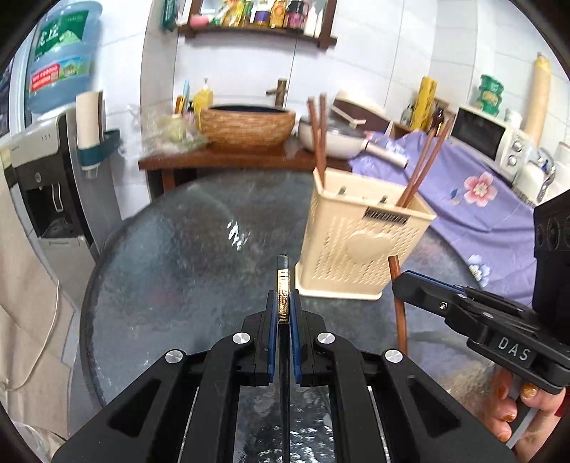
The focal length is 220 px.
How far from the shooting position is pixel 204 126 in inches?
27.05

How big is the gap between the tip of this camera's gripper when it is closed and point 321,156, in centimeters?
17.0

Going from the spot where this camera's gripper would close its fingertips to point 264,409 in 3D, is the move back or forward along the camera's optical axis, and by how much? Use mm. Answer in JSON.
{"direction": "forward", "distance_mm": 42}

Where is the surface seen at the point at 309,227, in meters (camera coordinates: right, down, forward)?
(0.029, -0.014, 0.253)

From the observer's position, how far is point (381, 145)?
30.01 inches

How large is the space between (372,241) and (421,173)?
4.75 inches

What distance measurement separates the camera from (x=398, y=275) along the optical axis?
0.438 ft

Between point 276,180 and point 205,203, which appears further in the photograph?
point 276,180

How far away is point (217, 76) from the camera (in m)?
0.814

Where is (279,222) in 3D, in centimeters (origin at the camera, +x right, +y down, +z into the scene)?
(-1.1, -3.4, 42.3)

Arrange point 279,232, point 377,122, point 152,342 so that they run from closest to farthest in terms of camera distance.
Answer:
point 152,342, point 279,232, point 377,122

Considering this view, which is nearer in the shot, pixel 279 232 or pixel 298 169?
pixel 279 232

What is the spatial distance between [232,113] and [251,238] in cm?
48.6

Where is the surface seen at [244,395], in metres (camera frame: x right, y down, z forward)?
(-0.042, 0.162, 0.182)

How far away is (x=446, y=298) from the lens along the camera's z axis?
0.098 meters

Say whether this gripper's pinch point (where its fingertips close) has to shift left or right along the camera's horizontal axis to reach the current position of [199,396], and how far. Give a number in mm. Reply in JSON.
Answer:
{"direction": "left", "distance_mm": 25}

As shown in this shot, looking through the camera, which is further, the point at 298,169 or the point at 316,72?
the point at 316,72

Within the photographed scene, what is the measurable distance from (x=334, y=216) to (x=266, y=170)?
46.1cm

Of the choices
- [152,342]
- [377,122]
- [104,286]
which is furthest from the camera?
[377,122]

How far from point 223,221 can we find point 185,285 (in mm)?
159

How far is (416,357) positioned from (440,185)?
2.637ft

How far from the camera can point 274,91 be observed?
83.2 centimetres

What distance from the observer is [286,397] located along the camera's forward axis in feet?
0.362

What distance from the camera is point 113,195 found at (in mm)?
684

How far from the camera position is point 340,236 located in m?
0.226

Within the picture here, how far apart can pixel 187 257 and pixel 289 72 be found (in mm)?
1043

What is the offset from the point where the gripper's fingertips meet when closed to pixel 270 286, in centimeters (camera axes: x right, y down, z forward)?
(-2.0, 3.0, 17.1)
